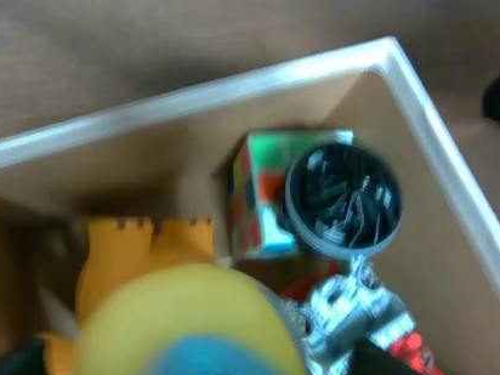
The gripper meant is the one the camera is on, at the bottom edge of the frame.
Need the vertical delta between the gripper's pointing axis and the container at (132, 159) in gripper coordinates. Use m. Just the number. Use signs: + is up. 0.019
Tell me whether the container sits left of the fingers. yes
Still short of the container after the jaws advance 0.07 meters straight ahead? yes
